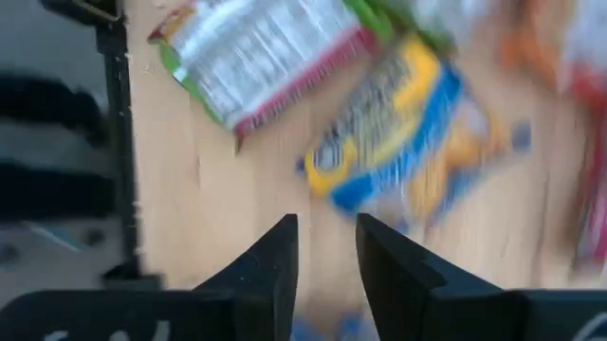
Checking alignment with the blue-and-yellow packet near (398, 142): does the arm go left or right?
For the blue-and-yellow packet near (398, 142), it's right.
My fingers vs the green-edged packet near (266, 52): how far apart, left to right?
3.2cm to the left, roughly.
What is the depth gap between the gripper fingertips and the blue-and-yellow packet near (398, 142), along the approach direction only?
Something like 9.0cm.
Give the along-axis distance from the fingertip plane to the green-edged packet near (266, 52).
10.1cm forward.
